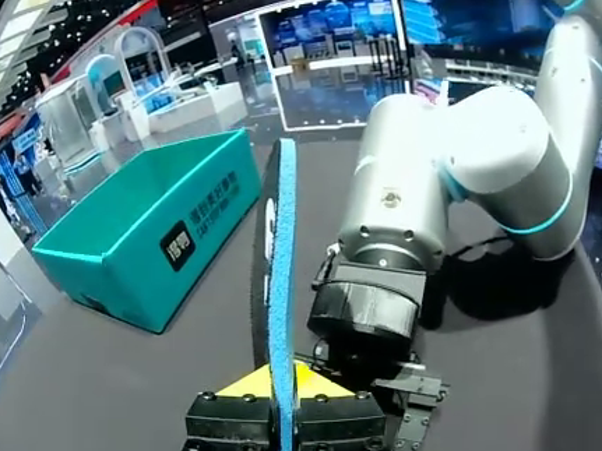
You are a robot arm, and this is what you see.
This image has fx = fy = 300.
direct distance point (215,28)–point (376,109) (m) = 5.987
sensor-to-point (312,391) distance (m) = 0.090
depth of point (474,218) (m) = 0.419
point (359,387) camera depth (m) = 0.192
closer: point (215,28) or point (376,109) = point (376,109)
